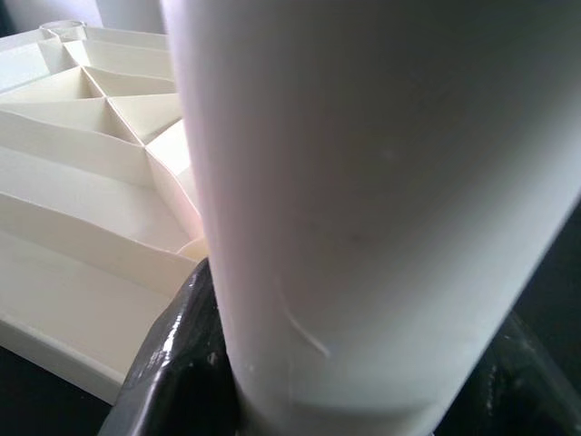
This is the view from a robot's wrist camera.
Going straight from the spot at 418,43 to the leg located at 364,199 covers 1.8 centimeters.
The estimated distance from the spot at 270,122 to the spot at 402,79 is 1.6 centimeters.
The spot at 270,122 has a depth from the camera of 4.5 centimeters.
